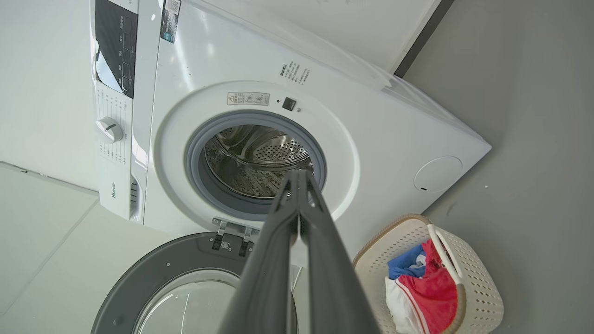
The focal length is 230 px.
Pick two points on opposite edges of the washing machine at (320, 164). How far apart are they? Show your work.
Physical span ≈ 90.3 cm
Endpoints: (98, 166), (474, 163)
Span in the image = √((474 − 98)² + (166 − 163)²) = 376 px
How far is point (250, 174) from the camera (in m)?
0.901
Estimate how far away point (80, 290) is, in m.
1.081
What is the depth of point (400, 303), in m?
0.517
